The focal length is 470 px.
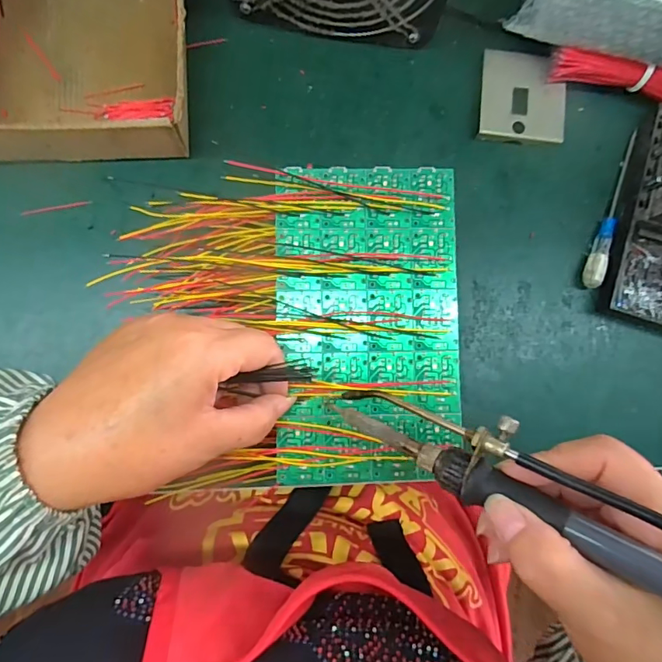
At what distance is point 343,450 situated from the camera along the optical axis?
25.5 centimetres

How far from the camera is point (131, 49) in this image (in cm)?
33.9

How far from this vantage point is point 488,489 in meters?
0.19

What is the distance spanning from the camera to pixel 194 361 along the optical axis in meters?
0.19

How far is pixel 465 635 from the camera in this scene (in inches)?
8.40

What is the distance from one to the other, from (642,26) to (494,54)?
9.1cm

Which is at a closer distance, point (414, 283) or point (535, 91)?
point (414, 283)

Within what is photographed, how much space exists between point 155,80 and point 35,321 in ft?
0.63

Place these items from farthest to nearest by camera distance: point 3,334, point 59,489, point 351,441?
point 3,334, point 351,441, point 59,489

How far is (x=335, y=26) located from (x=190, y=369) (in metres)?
0.28

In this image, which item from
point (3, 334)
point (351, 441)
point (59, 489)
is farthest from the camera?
point (3, 334)

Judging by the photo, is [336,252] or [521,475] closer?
[521,475]

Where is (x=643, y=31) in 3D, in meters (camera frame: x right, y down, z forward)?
(0.205, -0.196, 0.306)

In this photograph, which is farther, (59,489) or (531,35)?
(531,35)

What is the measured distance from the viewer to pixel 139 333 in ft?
0.66

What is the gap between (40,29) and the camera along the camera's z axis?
33.6 centimetres

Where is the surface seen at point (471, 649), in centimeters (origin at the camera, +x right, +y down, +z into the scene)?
(6.1, 13.8, 20.3)

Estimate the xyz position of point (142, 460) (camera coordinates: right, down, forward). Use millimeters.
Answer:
(-74, 51, 185)

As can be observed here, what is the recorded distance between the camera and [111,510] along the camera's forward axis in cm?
40.1

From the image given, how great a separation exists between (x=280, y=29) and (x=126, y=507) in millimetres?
404

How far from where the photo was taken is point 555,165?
0.35 metres

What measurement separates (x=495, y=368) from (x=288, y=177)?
19.5 centimetres

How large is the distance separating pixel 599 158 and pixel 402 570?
12.81 inches
